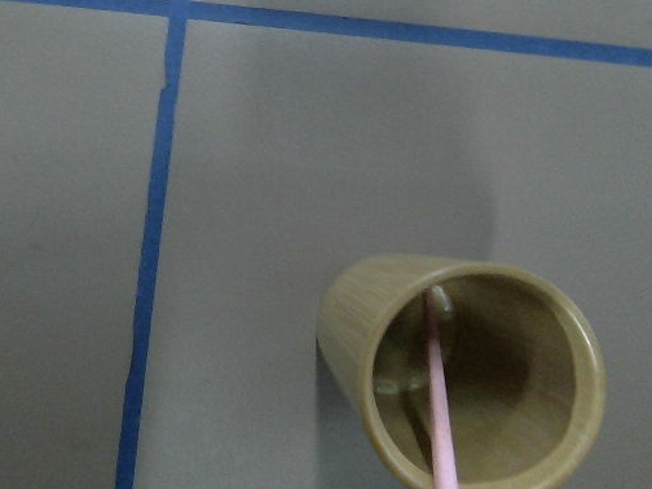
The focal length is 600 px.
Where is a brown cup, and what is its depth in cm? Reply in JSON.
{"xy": [521, 353], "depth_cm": 24.5}
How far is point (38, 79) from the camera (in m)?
0.33
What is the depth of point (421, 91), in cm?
32.7
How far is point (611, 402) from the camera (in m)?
0.32
